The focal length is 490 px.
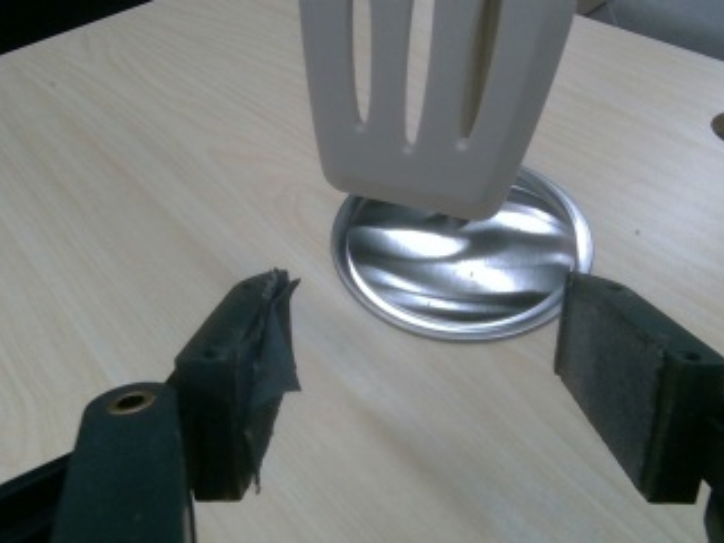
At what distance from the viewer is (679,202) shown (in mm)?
287

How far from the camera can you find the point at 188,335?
0.256 m

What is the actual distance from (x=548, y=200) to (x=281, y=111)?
8.12 inches

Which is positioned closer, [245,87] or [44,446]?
[44,446]

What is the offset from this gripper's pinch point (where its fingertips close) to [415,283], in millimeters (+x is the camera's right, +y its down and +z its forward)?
(15, 0, 147)

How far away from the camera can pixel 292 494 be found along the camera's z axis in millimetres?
203

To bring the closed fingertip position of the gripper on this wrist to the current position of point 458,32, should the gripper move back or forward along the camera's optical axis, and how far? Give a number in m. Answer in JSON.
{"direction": "forward", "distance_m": 0.020}

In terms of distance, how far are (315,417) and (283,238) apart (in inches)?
4.44

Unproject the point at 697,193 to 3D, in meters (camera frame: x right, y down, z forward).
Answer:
(0.205, -0.048, 0.290)

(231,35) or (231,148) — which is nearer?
(231,148)

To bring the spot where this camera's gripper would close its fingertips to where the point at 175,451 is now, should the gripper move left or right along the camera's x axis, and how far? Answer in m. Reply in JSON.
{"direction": "left", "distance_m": 0.034}

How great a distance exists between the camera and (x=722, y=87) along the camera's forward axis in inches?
14.03

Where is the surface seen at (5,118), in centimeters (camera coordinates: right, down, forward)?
(-28.2, -12.1, 39.7)

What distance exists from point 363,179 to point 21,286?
0.235 metres

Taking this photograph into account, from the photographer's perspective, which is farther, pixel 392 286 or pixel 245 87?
pixel 245 87

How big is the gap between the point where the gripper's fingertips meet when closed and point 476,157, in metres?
0.059

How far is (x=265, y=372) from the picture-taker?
0.085m

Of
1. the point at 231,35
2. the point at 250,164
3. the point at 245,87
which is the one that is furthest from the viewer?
the point at 231,35

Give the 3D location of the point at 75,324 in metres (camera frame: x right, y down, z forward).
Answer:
(-0.152, 0.028, 0.266)

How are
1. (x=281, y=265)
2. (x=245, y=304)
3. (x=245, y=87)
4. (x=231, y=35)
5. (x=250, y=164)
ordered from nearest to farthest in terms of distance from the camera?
(x=245, y=304) → (x=281, y=265) → (x=250, y=164) → (x=245, y=87) → (x=231, y=35)

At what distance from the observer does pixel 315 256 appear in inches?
11.09

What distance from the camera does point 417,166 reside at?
0.155 m

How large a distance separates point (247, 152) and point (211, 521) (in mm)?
235

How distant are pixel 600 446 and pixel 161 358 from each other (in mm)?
208

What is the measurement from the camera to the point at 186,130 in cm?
36.8

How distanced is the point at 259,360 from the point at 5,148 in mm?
396

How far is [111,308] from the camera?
27.0cm
